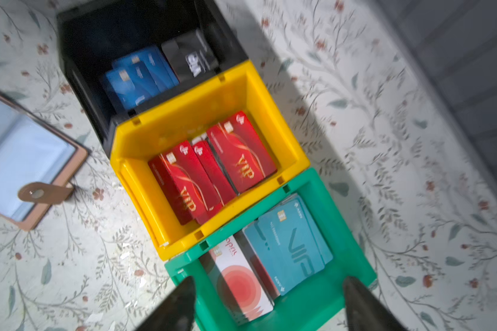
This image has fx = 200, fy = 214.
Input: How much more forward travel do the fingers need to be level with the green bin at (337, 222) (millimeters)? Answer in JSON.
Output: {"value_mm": 92}
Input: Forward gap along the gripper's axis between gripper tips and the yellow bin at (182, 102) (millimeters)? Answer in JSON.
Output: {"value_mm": 137}
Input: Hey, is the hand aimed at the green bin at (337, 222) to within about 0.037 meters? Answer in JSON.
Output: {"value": false}
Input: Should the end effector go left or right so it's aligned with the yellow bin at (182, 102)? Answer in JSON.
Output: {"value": "left"}
